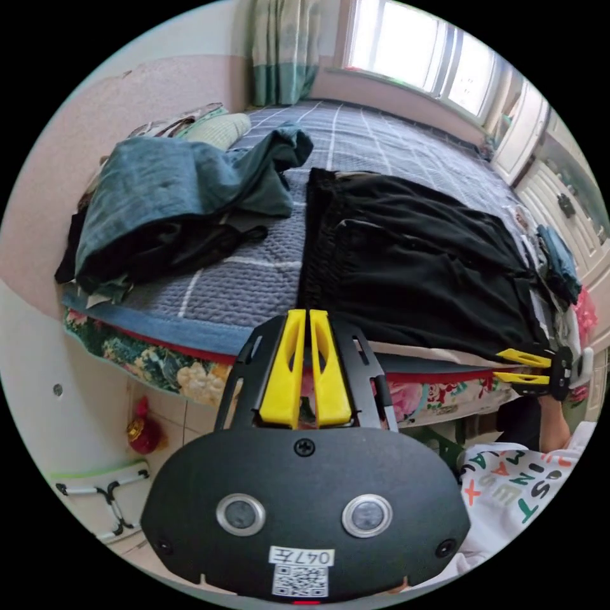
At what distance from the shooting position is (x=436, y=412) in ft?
0.827

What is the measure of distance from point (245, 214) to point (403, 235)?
335mm

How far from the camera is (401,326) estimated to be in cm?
26.1

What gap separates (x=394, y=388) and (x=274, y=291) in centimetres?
24.1

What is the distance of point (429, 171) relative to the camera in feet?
1.815

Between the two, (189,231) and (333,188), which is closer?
(189,231)

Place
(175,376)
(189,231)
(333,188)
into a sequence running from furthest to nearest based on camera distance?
(333,188) > (189,231) > (175,376)

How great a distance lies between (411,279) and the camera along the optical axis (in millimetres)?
279

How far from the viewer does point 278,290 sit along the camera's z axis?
27.5 cm

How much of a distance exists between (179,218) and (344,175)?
416 millimetres

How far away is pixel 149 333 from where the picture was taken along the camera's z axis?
23.0cm

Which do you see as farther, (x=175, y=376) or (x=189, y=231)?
(x=189, y=231)

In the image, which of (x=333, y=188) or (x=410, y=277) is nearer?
(x=410, y=277)

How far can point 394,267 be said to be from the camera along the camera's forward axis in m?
0.290

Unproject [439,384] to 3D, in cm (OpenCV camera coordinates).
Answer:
(23.6, 13.2, 24.9)

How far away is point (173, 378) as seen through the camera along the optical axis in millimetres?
233

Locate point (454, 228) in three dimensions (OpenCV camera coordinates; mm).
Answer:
(393, -217, 349)

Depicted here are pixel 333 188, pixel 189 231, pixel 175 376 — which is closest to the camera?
pixel 175 376

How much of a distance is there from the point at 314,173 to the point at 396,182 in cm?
23.4

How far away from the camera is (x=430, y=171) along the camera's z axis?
1.832 feet

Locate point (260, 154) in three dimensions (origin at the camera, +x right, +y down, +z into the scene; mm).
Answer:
(-87, -288, 250)

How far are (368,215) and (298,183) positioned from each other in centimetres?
21.6

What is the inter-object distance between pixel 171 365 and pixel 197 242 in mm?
231
